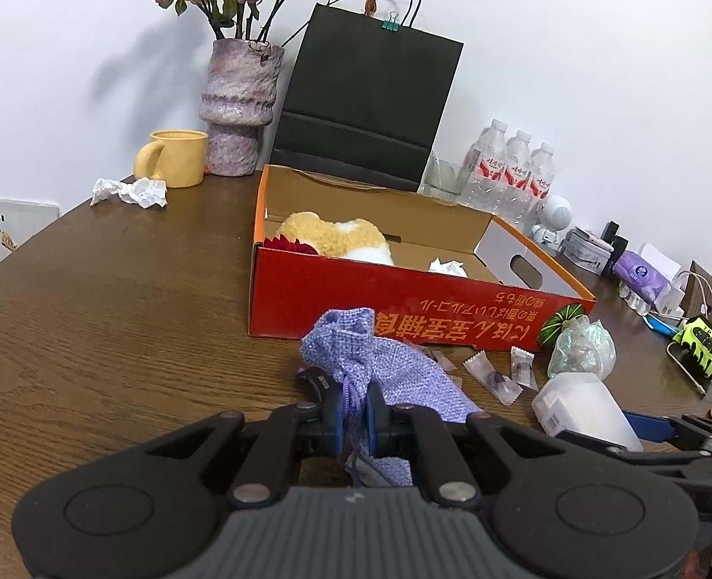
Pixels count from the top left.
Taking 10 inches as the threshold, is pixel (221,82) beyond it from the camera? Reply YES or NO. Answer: YES
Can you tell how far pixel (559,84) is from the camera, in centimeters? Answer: 57.9 centimeters
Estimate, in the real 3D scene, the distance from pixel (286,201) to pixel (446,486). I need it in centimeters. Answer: 40.0 centimeters
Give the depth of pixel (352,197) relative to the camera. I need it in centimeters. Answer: 42.9 centimeters
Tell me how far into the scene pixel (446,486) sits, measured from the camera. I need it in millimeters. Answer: 59 millimeters
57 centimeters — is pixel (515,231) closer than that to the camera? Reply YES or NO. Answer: YES
